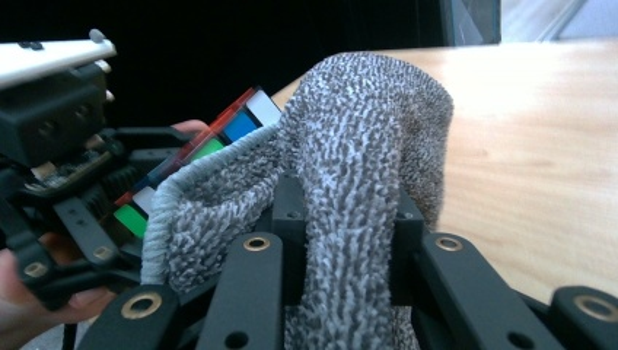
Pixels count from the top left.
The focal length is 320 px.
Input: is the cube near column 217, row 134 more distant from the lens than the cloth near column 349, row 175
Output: yes
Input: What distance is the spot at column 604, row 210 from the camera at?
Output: It's about 21.3 centimeters away.
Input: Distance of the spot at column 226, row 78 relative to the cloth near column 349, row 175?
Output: Just about 114.8 centimeters.
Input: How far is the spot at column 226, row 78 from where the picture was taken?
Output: About 113.0 centimeters.
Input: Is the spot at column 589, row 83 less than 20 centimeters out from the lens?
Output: no
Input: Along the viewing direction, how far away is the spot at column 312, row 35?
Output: The camera is 143.1 centimeters from the spot at column 312, row 35.
